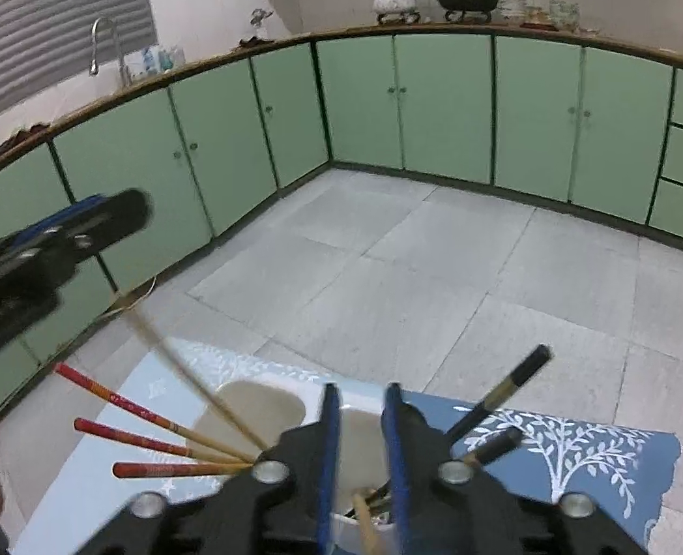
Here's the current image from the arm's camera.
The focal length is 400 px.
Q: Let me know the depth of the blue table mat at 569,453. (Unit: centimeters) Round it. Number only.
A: 29
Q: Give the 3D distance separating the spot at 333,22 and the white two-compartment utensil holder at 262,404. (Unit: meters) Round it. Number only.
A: 2.61
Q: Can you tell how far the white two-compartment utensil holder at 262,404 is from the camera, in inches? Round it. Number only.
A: 11
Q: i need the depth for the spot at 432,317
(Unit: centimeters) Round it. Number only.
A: 118
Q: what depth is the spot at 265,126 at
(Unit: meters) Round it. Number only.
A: 1.76
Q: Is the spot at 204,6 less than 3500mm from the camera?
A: Yes.
